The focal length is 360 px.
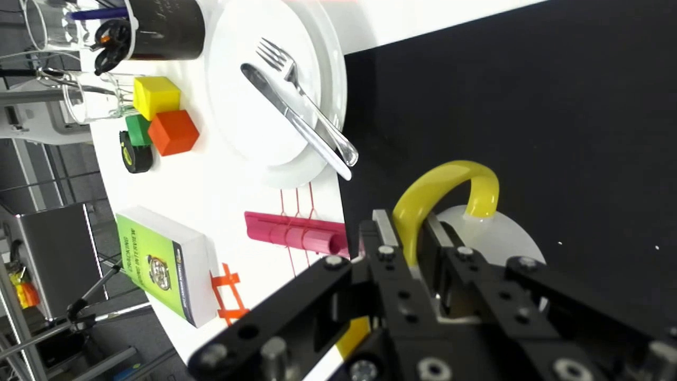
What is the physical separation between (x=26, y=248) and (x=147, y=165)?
1.479 meters

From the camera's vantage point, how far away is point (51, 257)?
67.66 inches

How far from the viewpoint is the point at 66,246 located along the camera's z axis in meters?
1.770

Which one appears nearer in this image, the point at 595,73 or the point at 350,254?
the point at 595,73

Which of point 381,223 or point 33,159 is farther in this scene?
point 33,159

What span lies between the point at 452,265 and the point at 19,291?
2.540m

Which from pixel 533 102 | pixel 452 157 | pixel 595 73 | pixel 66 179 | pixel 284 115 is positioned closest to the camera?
pixel 595 73

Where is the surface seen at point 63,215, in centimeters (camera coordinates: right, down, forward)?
(-130.2, 12.4, 174.8)

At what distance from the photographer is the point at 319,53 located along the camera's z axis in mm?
355

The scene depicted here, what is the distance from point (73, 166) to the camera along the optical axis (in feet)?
10.676

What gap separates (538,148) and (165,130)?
478 millimetres

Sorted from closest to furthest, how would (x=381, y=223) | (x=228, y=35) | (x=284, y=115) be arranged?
(x=381, y=223)
(x=284, y=115)
(x=228, y=35)

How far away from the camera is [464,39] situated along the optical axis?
292 millimetres

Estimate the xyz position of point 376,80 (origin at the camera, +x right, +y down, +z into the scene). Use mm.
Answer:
(42, -106, 349)

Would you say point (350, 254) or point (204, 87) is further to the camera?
point (204, 87)

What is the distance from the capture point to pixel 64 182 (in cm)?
329.0

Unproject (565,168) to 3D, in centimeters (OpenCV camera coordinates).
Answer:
(17.5, -1.7, 27.2)

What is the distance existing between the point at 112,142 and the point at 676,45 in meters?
0.864

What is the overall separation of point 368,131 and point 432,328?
0.986 feet

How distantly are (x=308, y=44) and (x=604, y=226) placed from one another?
298mm

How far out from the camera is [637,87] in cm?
23.6

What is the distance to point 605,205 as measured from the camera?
0.264 meters

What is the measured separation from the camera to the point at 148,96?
0.533m
